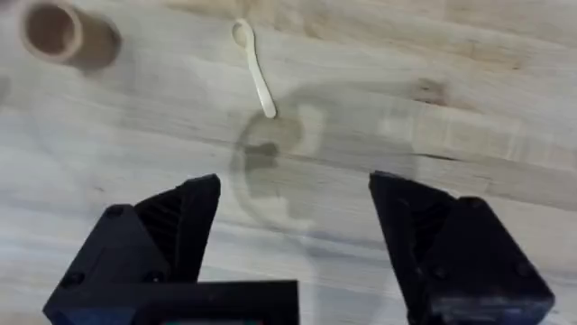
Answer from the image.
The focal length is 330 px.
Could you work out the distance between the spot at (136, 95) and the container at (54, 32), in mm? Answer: 93 mm.
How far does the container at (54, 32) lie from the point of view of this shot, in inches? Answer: 12.9 in.
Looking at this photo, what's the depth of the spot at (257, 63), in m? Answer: 0.360 m.
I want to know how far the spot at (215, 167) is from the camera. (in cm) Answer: 37.5 cm.
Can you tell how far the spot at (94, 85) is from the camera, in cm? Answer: 35.7 cm.
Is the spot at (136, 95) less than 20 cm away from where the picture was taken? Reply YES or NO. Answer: NO.
